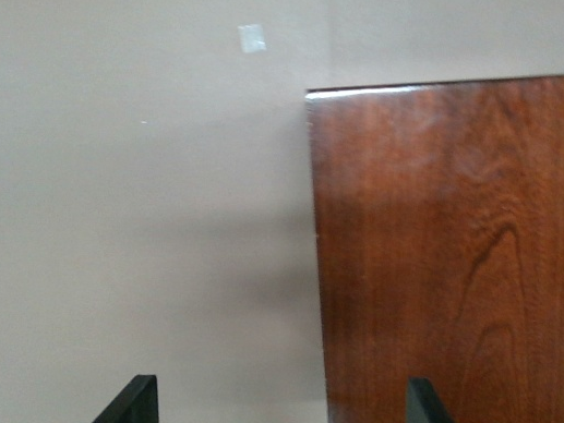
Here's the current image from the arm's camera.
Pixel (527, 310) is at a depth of 34.5 cm.
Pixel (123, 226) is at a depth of 57.0 cm.
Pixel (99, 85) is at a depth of 53.3 cm.
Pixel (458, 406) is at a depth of 37.1 cm.
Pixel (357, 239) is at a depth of 34.1 cm.
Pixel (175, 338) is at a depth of 60.1 cm.
